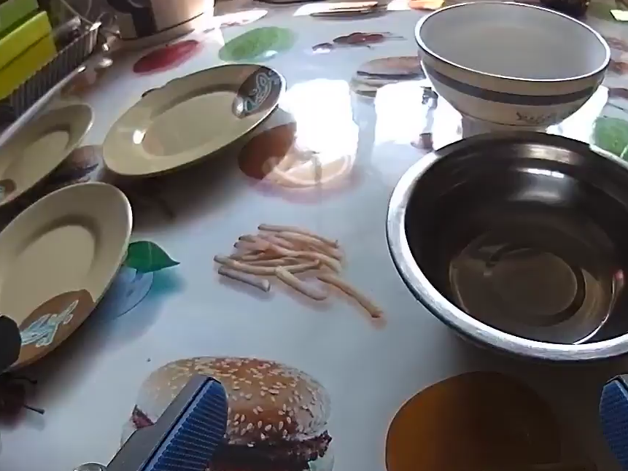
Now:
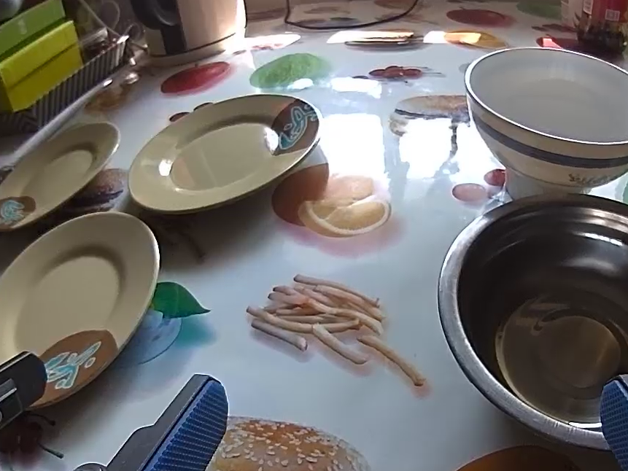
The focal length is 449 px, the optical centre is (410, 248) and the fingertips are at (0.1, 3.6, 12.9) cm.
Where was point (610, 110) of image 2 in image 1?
[557, 53]
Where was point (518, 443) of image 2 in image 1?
[474, 369]
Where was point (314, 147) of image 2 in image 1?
[277, 108]
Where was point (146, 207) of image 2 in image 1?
[120, 174]
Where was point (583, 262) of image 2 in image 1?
[532, 194]
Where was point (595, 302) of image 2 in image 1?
[547, 233]
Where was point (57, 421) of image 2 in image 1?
[39, 379]
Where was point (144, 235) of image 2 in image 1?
[118, 201]
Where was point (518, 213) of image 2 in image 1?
[466, 151]
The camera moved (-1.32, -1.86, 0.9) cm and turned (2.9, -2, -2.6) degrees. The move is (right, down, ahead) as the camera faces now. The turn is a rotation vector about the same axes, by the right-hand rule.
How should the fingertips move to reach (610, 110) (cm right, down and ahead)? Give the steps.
In image 1: (557, 53)
Lens distortion: too large to triangulate
Estimated depth ≈ 24.1 cm
Right of the camera ≈ 12.0 cm
Down from the camera ≈ -8.3 cm
Offset = (right, down, depth) - fingertips = (12.0, -8.3, 24.1) - (0.1, 3.6, 12.9) = (11.9, -11.9, 11.2) cm
Would closing now pinch that exact spot? no
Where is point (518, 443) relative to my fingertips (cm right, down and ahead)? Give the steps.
In image 1: (474, 369)
Lens distortion: too large to triangulate
Estimated depth ≈ 16.0 cm
Right of the camera ≈ 4.2 cm
Down from the camera ≈ 7.6 cm
Offset = (right, down, depth) - fingertips = (4.2, 7.6, 16.0) - (0.1, 3.6, 12.9) = (4.1, 4.0, 3.1) cm
Would closing now pinch that exact spot? no
